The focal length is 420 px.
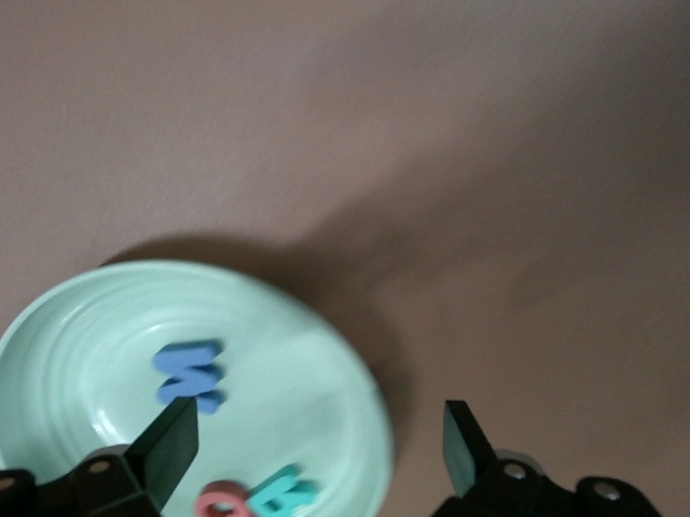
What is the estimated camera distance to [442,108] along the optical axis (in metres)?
0.179

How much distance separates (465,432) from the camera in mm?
126

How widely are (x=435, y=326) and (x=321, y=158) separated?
99 mm

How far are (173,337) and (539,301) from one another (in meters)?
0.185

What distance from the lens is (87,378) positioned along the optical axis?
0.223 m

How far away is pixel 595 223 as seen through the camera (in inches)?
7.57

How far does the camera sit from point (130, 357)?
218 mm

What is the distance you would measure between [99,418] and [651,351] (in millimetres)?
298

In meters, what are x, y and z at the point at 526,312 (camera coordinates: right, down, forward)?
(0.089, 0.025, 0.207)

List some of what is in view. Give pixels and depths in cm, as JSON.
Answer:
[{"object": "mint plate", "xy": [65, 355], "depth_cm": 21.6}]

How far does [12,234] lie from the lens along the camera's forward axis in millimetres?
202

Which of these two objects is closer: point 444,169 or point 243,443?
point 444,169

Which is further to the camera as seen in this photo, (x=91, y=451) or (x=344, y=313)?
(x=91, y=451)

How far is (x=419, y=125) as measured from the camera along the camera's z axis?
0.181 m

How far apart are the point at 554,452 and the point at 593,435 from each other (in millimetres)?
23

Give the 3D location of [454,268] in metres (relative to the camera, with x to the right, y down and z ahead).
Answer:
(0.051, 0.003, 0.201)

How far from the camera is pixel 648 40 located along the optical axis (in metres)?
0.168

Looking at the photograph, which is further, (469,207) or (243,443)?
(243,443)
